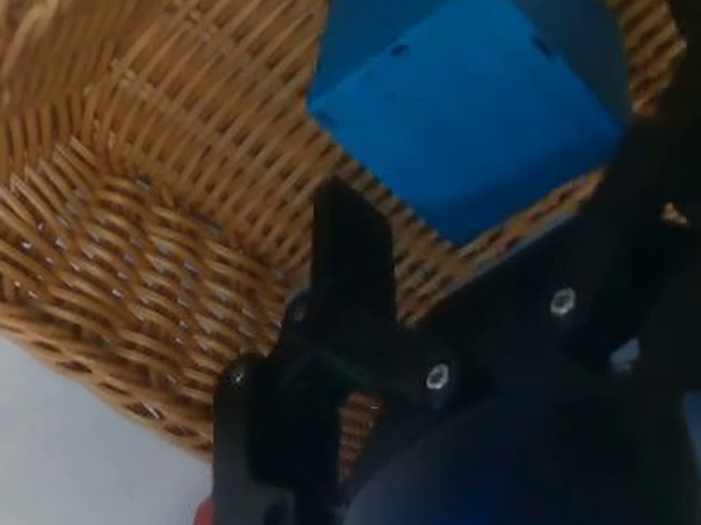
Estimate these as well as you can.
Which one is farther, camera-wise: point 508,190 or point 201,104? Point 201,104
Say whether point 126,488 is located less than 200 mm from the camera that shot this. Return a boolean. False
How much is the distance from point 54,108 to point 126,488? About 193 mm
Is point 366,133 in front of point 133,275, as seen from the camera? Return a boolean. True
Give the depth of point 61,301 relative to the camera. About 297 mm
